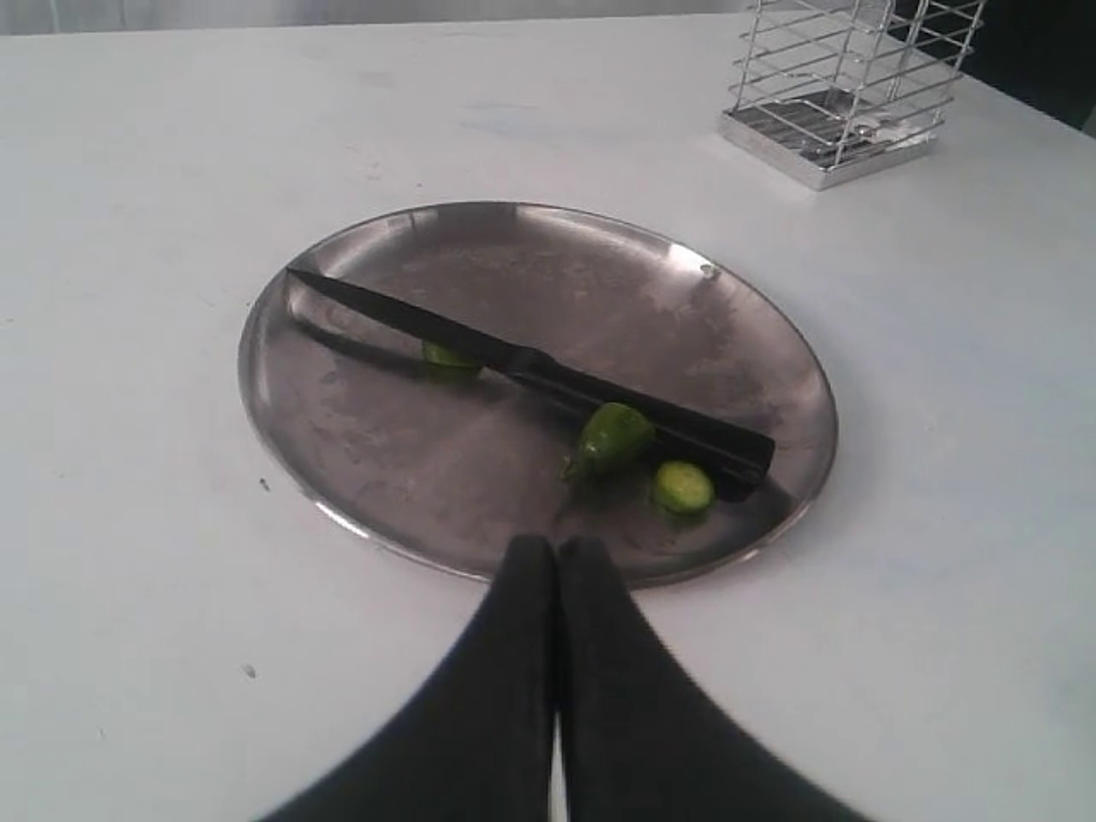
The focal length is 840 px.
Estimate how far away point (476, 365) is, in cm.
37.1
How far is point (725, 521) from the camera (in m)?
0.323
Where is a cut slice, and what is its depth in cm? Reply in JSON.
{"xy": [684, 488], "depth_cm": 32.7}
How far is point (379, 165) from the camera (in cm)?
52.9
